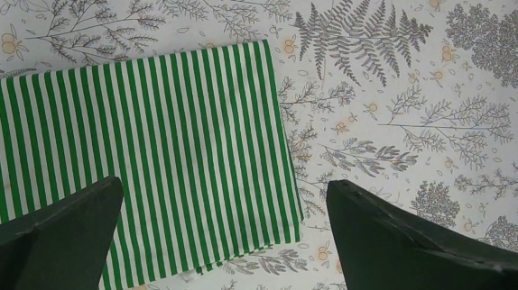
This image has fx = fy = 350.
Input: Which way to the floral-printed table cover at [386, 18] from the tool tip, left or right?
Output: It's right for the floral-printed table cover at [386, 18].
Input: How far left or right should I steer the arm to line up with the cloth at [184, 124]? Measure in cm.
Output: My estimate is 3.8 centimetres to the left.
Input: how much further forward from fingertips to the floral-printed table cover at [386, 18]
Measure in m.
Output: Around 0.253 metres to go.
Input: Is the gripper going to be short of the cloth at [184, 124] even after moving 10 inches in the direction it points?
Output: no
